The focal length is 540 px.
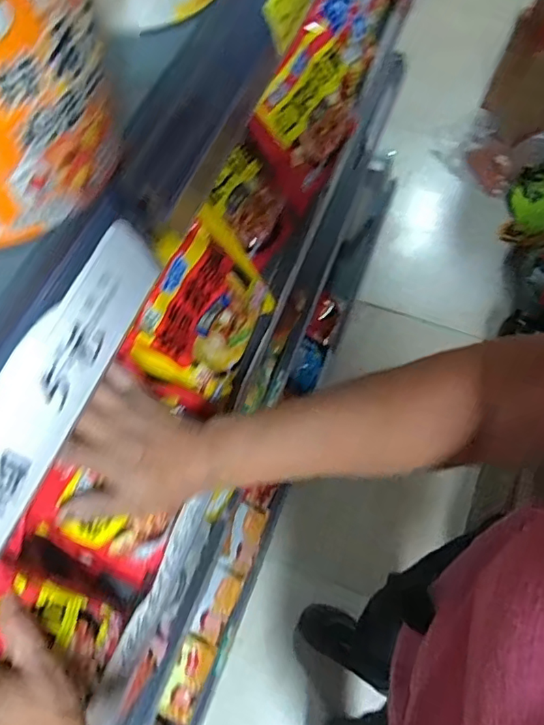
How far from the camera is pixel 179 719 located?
1.035m

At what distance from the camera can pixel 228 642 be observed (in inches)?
44.12

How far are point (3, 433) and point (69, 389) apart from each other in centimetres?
3.0

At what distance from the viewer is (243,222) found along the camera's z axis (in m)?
0.605

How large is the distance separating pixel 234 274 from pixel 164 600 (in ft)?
1.558

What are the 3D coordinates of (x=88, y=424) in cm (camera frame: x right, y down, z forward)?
(-12.8, 4.3, 37.8)

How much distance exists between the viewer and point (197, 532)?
78.7 centimetres

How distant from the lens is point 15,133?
0.164 m

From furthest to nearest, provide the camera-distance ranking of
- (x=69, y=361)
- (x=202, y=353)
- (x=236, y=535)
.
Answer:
1. (x=236, y=535)
2. (x=202, y=353)
3. (x=69, y=361)

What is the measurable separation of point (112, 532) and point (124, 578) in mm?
69

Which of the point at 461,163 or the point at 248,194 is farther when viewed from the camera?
the point at 461,163

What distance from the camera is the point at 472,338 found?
175.2 centimetres

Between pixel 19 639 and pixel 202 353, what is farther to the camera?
pixel 202 353

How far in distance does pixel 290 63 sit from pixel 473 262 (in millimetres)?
1434

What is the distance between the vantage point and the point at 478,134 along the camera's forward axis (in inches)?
78.97

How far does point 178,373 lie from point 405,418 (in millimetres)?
215

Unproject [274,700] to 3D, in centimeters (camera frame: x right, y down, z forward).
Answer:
(0.5, 77.4, 123.9)

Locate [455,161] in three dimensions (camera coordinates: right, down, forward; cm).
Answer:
(69.8, -76.6, 206.0)

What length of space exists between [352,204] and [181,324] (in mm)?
1068

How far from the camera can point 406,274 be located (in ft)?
5.874

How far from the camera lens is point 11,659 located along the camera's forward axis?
13.28 inches

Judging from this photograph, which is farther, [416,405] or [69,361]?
[416,405]

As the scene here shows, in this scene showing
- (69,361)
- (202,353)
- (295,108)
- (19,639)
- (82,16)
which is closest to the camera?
(82,16)
